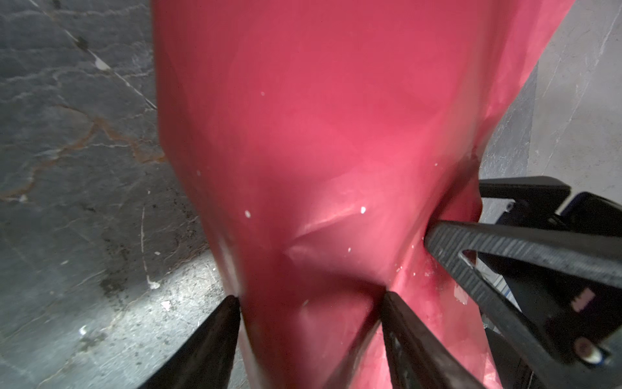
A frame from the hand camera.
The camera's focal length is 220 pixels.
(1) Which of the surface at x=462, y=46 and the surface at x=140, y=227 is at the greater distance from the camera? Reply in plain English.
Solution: Between the surface at x=462, y=46 and the surface at x=140, y=227, the more distant from the lens is the surface at x=140, y=227.
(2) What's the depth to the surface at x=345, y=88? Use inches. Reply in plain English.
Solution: The picture puts the surface at x=345, y=88 at a depth of 2.0 in.
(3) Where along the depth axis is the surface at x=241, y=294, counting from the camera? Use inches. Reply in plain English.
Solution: The surface at x=241, y=294 lies at roughly 2.9 in from the camera.
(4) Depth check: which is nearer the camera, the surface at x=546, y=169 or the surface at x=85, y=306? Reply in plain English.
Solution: Comparing how far the surface at x=546, y=169 and the surface at x=85, y=306 are from the camera, the nearer is the surface at x=85, y=306.
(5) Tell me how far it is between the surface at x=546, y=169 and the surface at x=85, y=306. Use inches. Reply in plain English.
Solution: The estimated distance from the surface at x=85, y=306 to the surface at x=546, y=169 is 28.6 in.
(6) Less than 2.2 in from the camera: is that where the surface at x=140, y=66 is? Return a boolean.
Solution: False
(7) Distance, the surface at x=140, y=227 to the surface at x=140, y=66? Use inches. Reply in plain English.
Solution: The surface at x=140, y=66 lies at a distance from the surface at x=140, y=227 of about 2.7 in.
